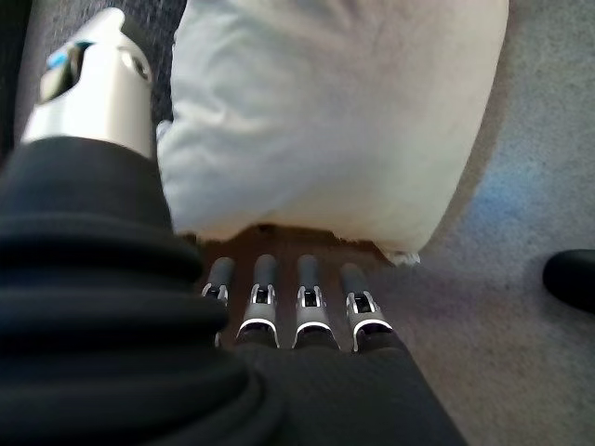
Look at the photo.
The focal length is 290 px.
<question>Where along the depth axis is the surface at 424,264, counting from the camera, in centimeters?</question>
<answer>41.5 cm.</answer>
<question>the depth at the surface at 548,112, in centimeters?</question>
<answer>34.4 cm.</answer>
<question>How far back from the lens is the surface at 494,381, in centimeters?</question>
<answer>35.9 cm.</answer>
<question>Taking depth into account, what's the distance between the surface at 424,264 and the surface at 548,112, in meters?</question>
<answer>0.232 m.</answer>
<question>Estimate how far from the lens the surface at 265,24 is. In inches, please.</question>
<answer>8.5 in.</answer>
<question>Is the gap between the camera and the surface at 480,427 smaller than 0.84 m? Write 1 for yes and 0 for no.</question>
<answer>1</answer>
